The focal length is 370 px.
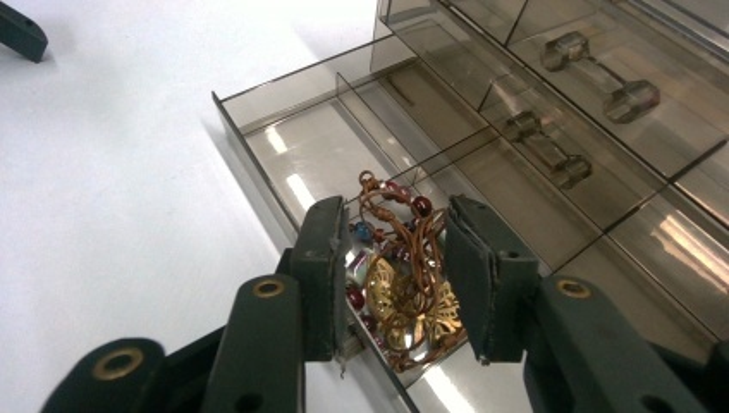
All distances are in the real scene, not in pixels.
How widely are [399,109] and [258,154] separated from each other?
0.085 m

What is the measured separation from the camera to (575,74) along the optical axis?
0.385 feet

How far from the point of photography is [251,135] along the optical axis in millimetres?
200

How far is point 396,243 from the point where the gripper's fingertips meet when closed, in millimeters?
41

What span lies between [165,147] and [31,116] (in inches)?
2.99

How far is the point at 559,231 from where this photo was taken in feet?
0.599

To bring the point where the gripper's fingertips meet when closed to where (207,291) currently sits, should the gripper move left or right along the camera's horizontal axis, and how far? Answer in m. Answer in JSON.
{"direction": "left", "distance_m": 0.074}

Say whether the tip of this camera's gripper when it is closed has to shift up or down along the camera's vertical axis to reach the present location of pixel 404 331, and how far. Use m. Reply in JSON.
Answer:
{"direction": "down", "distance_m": 0.040}

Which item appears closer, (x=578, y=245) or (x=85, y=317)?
(x=85, y=317)

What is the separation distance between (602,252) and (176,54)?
0.861 ft

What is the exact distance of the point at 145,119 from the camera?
201 mm

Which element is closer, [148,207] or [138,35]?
[148,207]

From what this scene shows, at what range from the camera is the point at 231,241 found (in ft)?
0.552

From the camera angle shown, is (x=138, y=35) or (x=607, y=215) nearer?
(x=607, y=215)

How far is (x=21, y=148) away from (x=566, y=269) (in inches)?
10.67

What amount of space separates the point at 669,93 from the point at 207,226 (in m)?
0.176

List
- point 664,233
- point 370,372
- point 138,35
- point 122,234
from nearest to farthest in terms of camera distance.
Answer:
point 664,233, point 370,372, point 122,234, point 138,35

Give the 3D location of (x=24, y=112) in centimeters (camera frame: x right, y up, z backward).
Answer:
(-18.0, 5.0, -19.7)

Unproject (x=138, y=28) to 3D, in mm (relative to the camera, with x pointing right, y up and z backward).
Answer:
(-145, 116, -239)

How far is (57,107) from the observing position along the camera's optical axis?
0.658ft

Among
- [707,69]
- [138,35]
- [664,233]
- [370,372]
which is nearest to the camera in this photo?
[707,69]

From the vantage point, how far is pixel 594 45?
11.3 cm

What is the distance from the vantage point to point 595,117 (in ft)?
0.397

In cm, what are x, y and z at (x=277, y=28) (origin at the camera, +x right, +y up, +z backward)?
(-5.7, 12.0, -24.9)

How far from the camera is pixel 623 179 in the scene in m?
0.124

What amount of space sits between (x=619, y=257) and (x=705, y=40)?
0.111m

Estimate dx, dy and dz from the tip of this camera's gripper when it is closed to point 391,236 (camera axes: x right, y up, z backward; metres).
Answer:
(0.003, -0.004, -0.048)
